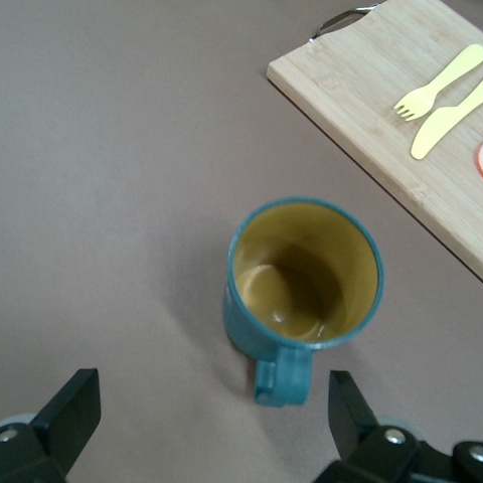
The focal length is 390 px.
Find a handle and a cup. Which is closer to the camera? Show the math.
Handle: at (283, 379), depth ≈ 19.0 cm
Cup: at (303, 291), depth ≈ 29.7 cm
Depths: 19.0 < 29.7
Closer to the camera: handle
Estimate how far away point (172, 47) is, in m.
0.394
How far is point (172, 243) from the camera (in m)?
0.305
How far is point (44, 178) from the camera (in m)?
0.318
